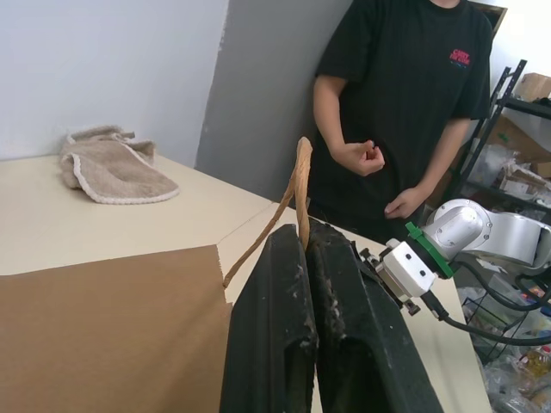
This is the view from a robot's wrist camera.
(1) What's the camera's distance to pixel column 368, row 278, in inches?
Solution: The depth is 2.7 in.
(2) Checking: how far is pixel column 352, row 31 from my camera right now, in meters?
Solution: It's 0.866 m away.
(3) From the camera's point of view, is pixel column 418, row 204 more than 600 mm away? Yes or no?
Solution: yes
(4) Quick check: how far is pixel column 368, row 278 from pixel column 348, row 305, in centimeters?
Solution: They're about 1.1 cm apart.
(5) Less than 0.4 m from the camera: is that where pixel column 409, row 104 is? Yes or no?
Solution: no
